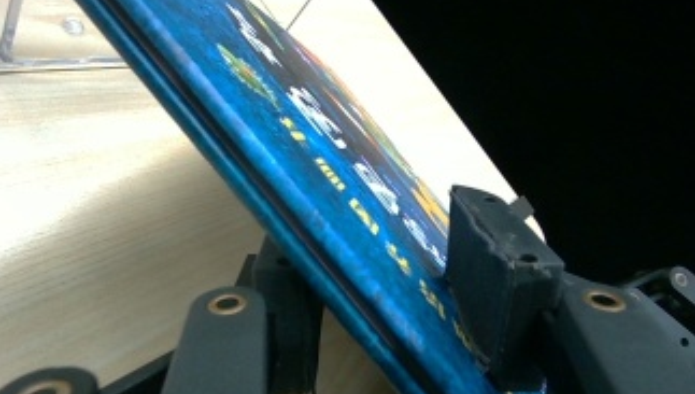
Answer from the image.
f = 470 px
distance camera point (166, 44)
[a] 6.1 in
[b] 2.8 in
b
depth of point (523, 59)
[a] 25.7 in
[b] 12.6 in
a
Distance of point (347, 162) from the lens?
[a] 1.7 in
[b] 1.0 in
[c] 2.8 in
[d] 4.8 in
d
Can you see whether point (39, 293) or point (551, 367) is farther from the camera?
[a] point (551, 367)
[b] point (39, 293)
b
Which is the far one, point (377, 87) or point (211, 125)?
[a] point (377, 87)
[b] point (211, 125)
a
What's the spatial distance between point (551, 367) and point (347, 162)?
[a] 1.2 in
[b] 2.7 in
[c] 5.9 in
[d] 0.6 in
b
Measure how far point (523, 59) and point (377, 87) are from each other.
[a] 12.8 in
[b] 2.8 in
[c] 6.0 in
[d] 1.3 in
a
